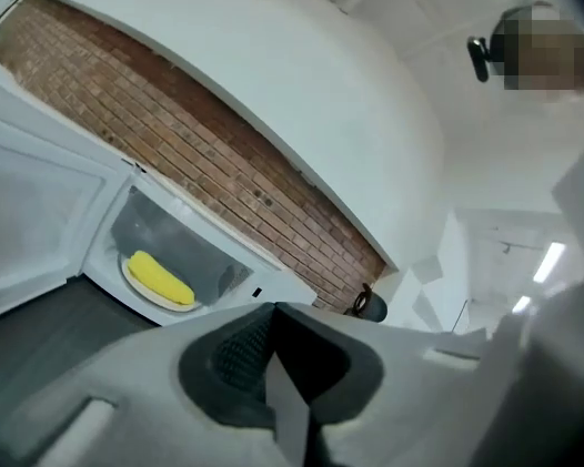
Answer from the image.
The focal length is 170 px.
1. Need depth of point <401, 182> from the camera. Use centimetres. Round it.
102 centimetres
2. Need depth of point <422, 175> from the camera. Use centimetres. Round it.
113 centimetres
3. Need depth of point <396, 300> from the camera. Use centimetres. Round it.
117 centimetres
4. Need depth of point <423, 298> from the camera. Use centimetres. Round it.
133 centimetres
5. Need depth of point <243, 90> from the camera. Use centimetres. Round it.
55 centimetres
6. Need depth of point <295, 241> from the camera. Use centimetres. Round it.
91 centimetres
